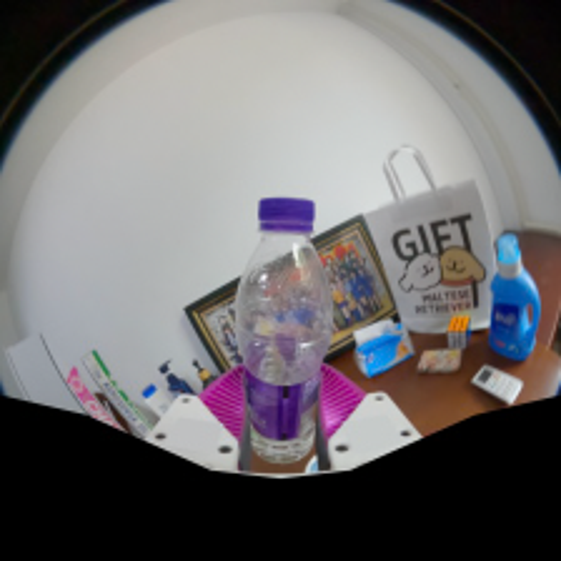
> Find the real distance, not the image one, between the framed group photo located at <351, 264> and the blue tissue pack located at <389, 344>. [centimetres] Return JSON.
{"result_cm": 26.1}
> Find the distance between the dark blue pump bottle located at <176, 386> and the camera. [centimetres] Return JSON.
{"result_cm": 52.8}
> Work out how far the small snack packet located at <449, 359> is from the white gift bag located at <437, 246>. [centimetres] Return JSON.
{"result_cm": 24.3}
